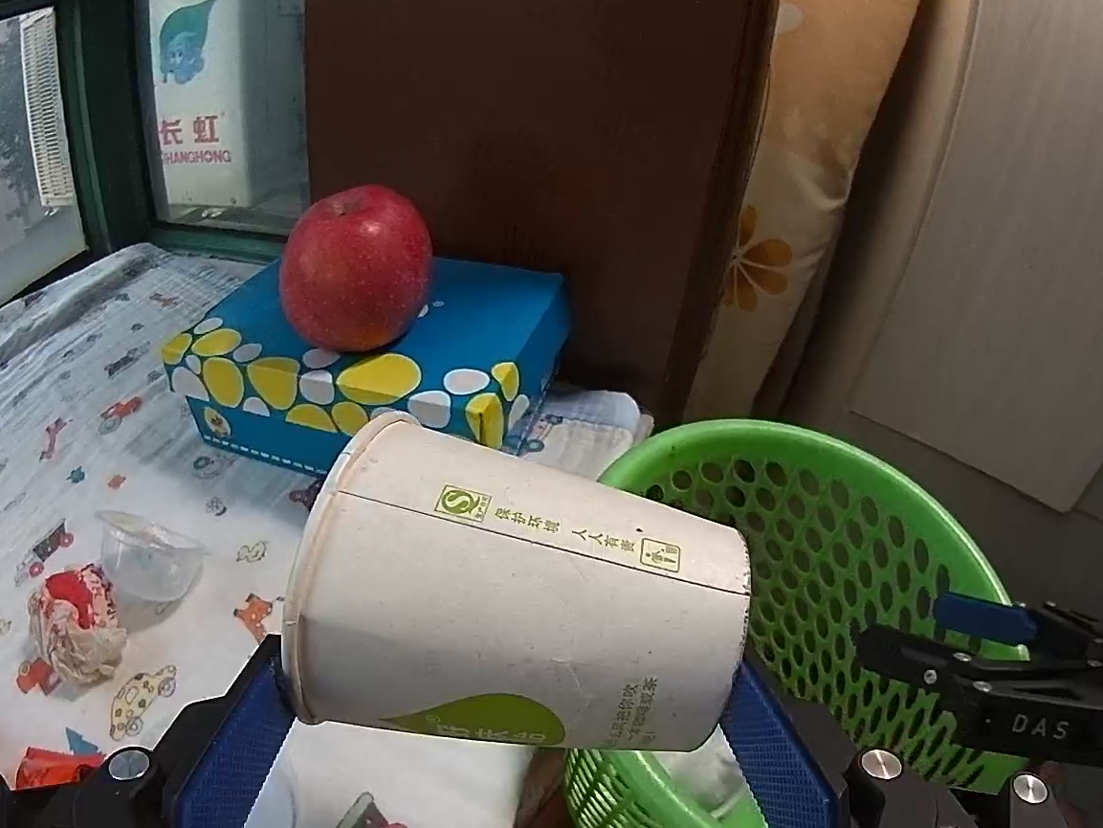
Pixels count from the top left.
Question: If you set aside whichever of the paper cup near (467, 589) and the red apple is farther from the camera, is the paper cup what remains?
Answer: yes

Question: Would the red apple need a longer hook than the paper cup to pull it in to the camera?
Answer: yes

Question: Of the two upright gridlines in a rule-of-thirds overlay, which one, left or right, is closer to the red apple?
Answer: left

